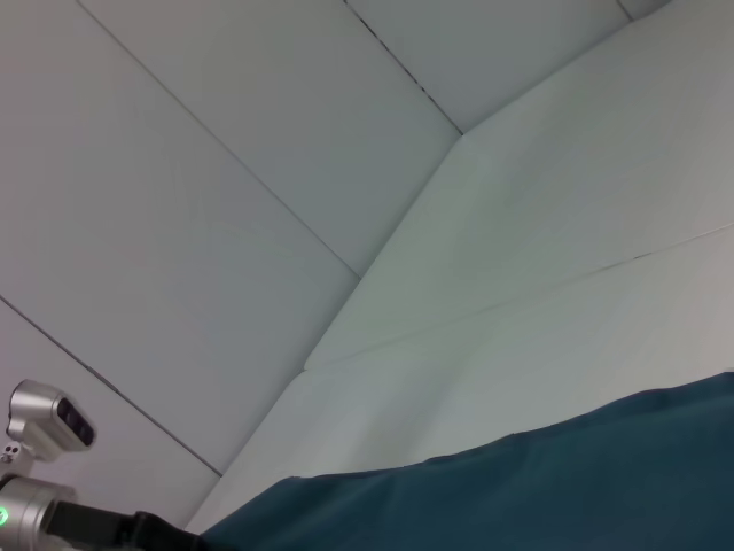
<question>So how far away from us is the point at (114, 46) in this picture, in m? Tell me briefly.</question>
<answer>Roughly 1.027 m from the viewpoint.</answer>
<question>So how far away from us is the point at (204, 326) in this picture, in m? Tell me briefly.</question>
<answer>Roughly 1.008 m from the viewpoint.</answer>
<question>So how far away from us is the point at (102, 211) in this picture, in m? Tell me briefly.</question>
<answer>Roughly 0.970 m from the viewpoint.</answer>
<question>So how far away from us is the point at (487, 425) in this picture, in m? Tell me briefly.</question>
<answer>Roughly 0.531 m from the viewpoint.</answer>
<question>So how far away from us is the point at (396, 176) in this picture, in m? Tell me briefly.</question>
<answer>Roughly 1.243 m from the viewpoint.</answer>
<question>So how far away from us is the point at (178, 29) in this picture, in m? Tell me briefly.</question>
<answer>Roughly 1.085 m from the viewpoint.</answer>
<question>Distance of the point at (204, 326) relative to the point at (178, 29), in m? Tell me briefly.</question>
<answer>Estimated: 0.466 m.</answer>
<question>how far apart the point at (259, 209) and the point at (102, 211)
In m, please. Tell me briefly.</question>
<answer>Straight line: 0.233 m.</answer>
